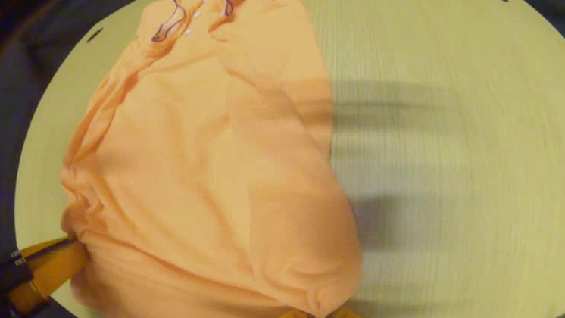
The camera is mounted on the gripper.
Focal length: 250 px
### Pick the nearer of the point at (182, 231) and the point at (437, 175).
point at (437, 175)

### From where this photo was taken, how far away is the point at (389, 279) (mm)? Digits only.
114

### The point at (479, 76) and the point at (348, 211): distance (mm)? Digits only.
171

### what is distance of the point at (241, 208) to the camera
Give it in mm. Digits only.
147

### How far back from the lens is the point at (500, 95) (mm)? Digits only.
134

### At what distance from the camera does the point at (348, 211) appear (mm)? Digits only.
133

